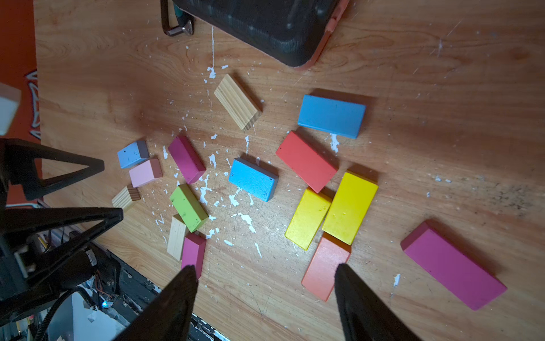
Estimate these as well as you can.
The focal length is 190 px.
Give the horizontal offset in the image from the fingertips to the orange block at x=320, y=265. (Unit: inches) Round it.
2 inches right

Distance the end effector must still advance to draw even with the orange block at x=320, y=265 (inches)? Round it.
3 inches

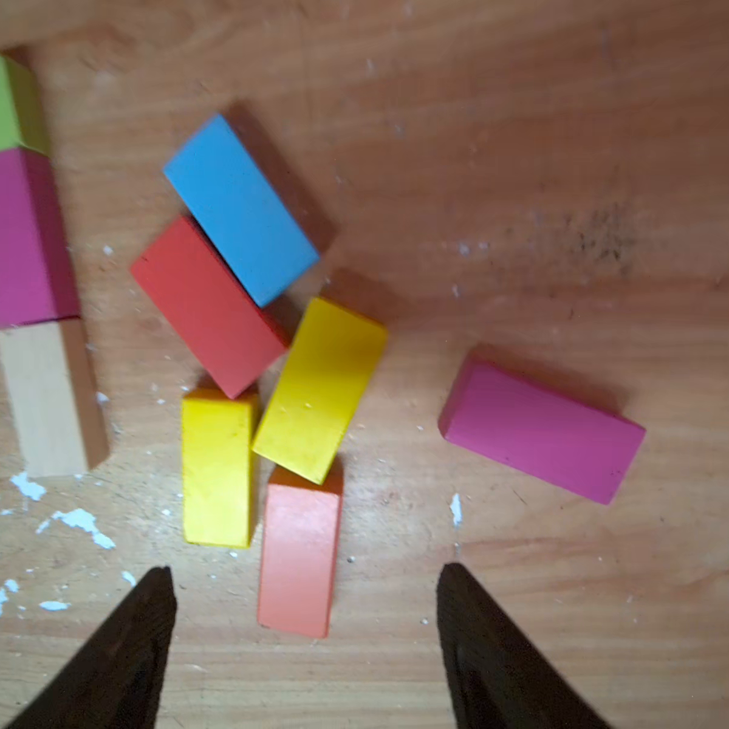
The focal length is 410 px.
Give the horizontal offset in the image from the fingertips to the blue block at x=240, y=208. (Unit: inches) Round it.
1 inch left

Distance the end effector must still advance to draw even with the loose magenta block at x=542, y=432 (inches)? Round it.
2 inches

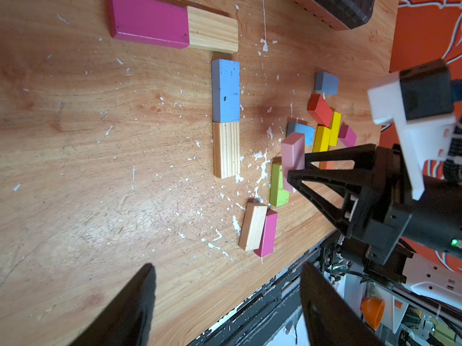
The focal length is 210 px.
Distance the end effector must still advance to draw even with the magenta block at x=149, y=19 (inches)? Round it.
5 inches

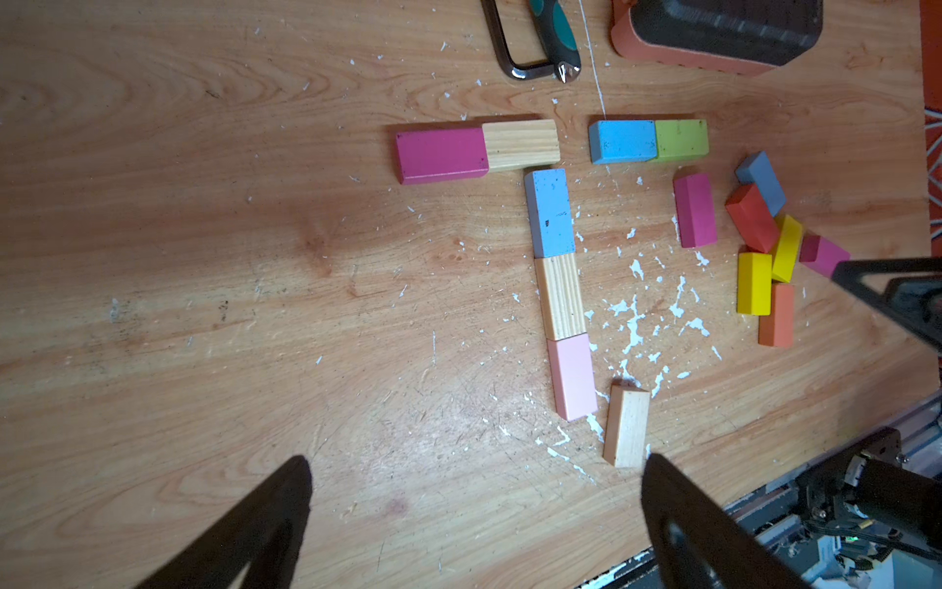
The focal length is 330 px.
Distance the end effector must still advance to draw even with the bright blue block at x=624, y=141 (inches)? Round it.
9 inches

